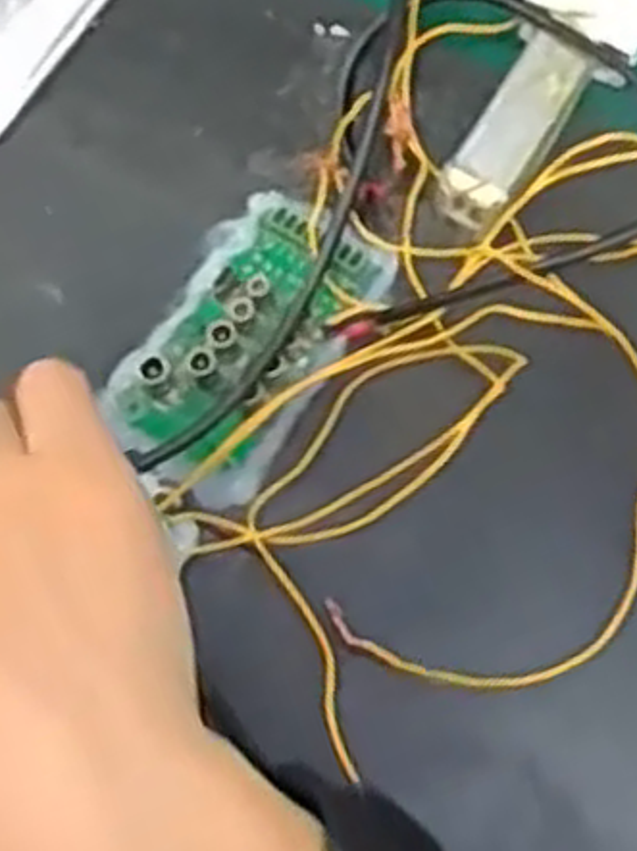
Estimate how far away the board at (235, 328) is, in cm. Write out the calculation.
Opposite edges: (317, 232), (153, 475)
True span ≈ 8.5 cm
Span in pixels = √((317 - 153)² + (475 - 232)²) = 293 px
Focal length ≈ 1390 px
Distance from the camera = focal length × true span / span in pixels = 1390 × 8.5 / 293 = 40.3 cm
